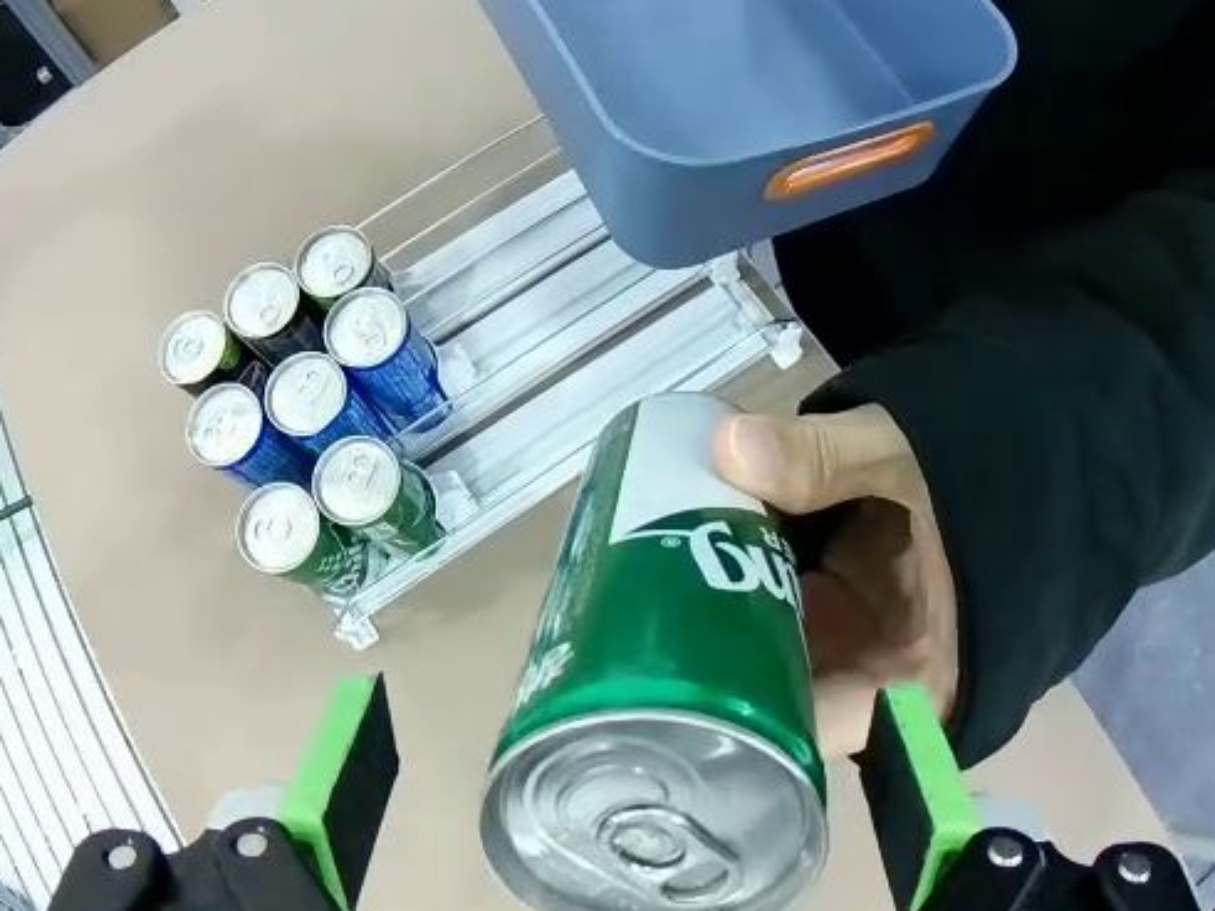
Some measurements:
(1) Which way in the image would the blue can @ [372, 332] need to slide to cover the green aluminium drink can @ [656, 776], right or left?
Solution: right
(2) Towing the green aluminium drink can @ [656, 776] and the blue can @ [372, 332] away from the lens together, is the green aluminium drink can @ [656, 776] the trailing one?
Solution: yes
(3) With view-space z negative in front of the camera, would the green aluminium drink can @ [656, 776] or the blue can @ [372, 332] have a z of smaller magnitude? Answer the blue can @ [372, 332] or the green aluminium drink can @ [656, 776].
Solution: the green aluminium drink can
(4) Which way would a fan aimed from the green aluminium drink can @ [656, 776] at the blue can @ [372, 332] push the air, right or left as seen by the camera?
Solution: left
